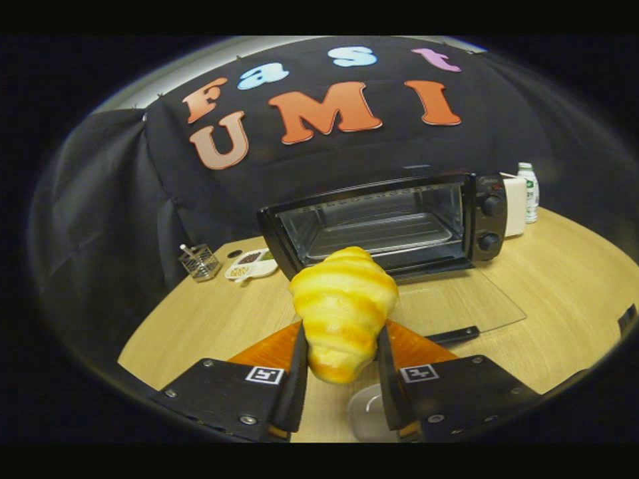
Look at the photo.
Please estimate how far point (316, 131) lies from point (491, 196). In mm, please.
642 millimeters
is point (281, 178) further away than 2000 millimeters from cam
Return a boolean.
False
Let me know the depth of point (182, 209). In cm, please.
92.7 centimeters
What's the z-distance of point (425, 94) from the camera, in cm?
52.1 centimeters
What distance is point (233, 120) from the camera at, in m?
0.680 meters
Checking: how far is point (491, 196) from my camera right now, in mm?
214 millimeters
